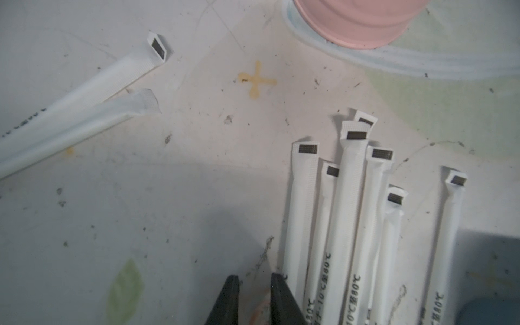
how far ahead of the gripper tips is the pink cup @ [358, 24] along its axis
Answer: 6.8 centimeters
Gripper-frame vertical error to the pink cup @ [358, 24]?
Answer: Up by 11.3 centimeters
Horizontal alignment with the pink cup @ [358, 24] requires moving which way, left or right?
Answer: Right
